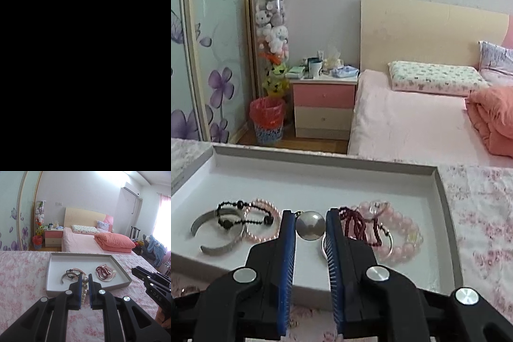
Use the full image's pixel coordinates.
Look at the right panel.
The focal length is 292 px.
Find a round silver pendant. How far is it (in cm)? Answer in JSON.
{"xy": [310, 225], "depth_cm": 12.8}
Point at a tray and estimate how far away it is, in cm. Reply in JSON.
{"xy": [446, 217], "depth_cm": 28.2}
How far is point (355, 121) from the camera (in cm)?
142.3
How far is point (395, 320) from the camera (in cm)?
6.0
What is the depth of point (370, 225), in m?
0.293
